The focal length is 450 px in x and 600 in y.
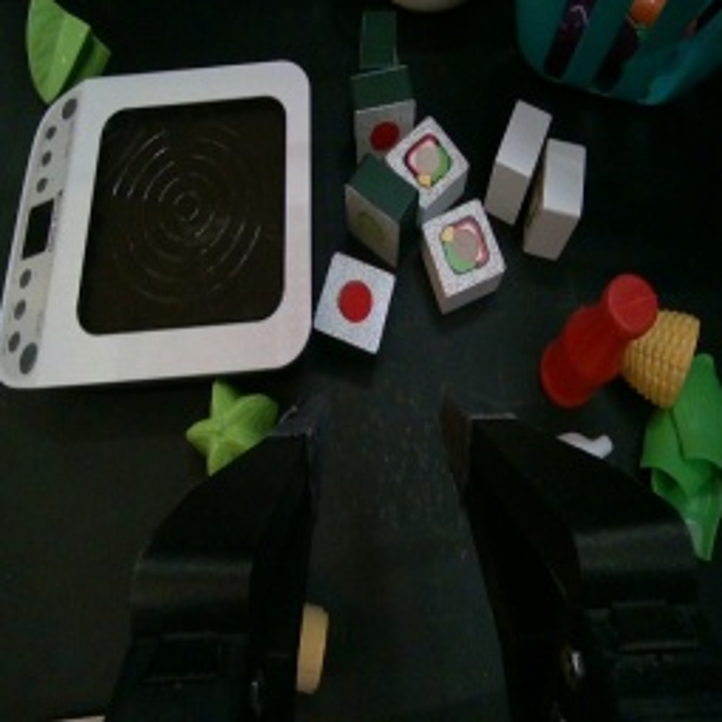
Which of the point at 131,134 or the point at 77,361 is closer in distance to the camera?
the point at 77,361

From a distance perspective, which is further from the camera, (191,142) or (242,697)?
(191,142)

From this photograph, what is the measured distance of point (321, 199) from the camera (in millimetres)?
299

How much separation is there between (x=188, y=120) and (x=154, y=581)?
261 millimetres

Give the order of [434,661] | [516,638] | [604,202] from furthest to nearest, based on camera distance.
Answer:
[604,202], [434,661], [516,638]

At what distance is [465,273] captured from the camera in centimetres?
25.9

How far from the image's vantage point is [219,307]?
0.797ft

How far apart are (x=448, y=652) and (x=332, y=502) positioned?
3.25 inches

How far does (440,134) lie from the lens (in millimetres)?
284

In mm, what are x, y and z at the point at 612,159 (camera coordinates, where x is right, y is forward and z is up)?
(174, 304, 104)

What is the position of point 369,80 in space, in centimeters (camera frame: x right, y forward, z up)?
(0.5, 27.6, 13.1)

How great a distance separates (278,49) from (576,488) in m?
0.341

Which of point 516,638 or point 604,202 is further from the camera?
point 604,202

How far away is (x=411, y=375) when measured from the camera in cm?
26.5

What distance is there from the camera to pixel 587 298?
275mm

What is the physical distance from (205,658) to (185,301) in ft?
0.655

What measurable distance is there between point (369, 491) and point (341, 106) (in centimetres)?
20.8

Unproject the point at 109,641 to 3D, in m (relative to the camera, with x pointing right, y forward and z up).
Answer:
(-0.131, 0.229, -0.109)

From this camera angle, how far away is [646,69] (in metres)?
0.288

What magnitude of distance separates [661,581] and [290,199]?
229 millimetres

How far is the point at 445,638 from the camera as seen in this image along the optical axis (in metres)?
0.225

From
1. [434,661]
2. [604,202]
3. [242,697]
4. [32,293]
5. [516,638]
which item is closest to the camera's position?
[242,697]

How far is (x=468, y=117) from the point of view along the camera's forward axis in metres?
0.317
